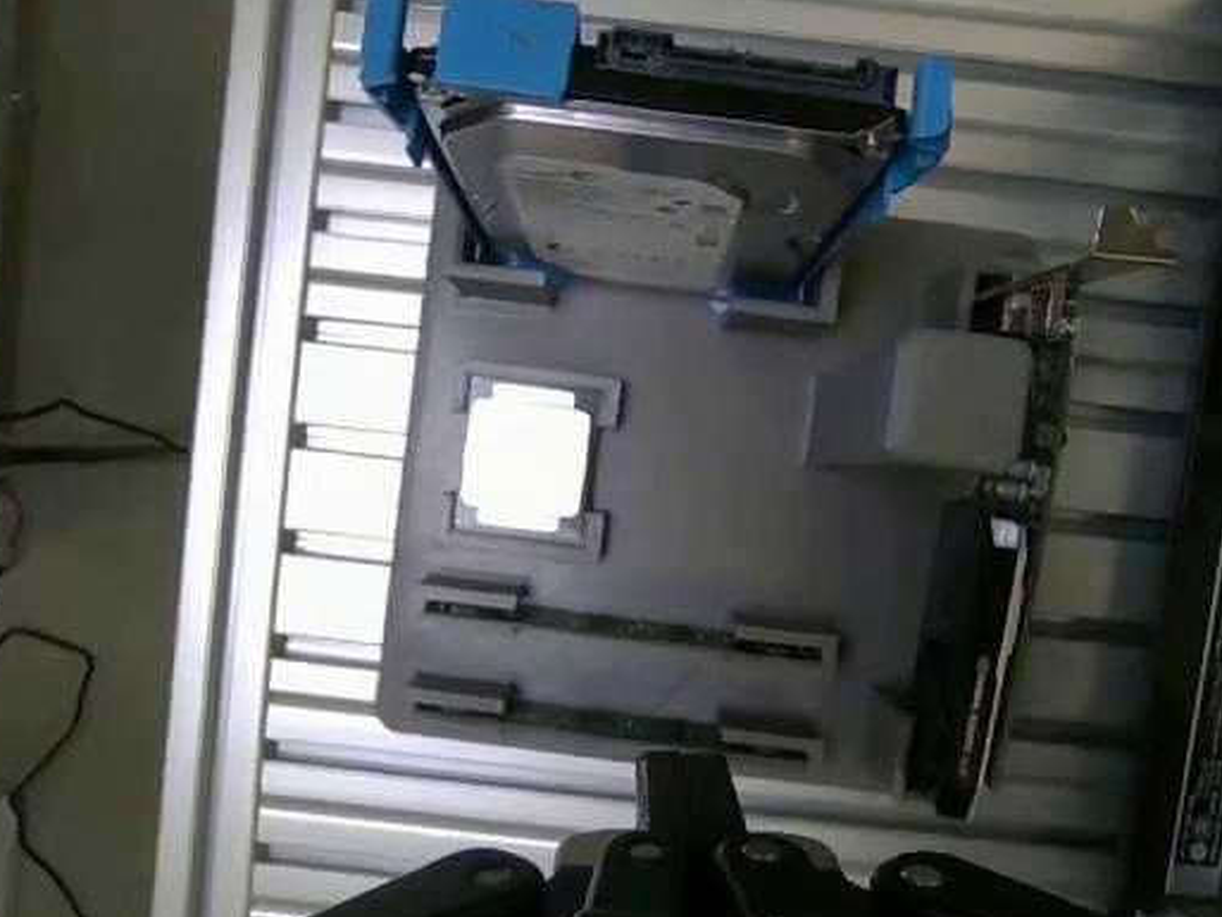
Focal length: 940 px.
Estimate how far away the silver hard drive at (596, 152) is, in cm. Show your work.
True size ≈ 11.1 cm
Opposite edges: (392, 121), (891, 198)
Apparent size = sqrt((891 - 392)^2 + (198 - 121)^2) = 505 px
Depth = focal length * true size / apparent size = 940 * 11.1 / 505 = 20.7 cm
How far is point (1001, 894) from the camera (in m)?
0.098
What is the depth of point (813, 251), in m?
0.265
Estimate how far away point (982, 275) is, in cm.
29.7
